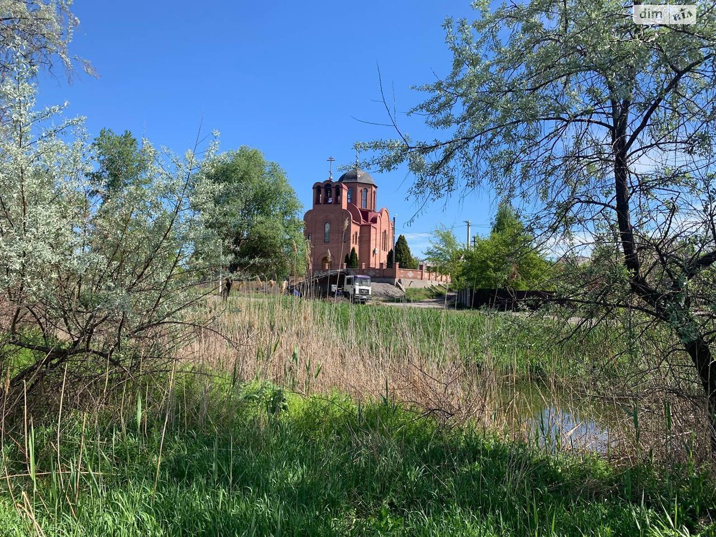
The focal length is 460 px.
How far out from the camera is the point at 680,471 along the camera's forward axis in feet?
10.2

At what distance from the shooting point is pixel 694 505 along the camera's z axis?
280 cm

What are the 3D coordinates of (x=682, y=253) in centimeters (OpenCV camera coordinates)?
(209, -10, 296)

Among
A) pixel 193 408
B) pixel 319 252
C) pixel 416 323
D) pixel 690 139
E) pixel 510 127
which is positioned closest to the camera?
pixel 690 139

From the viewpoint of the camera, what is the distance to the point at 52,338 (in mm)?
3686

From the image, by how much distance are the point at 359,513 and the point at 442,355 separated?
321cm

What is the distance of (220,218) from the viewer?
13.0 feet

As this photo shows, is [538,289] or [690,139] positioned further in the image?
[538,289]

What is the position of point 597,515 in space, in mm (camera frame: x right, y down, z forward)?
(1390, 1437, 2674)

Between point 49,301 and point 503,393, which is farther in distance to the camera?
point 503,393

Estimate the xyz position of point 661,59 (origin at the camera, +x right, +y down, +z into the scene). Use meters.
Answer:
(1.78, -1.22, 2.70)

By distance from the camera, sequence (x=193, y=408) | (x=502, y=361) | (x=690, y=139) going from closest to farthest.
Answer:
(x=690, y=139)
(x=193, y=408)
(x=502, y=361)

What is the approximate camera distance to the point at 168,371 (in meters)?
3.98

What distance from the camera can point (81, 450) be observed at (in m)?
2.60

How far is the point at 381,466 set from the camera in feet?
10.9

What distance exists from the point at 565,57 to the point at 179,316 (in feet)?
11.9

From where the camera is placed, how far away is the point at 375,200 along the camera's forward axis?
62.6 meters

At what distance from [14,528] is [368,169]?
130 inches

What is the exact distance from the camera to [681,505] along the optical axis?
2.84 metres

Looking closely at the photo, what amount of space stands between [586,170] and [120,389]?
4.33 m

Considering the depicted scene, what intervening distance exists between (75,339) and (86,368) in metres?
0.25

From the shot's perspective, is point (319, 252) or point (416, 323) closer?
point (416, 323)

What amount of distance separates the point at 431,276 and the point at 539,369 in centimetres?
4005
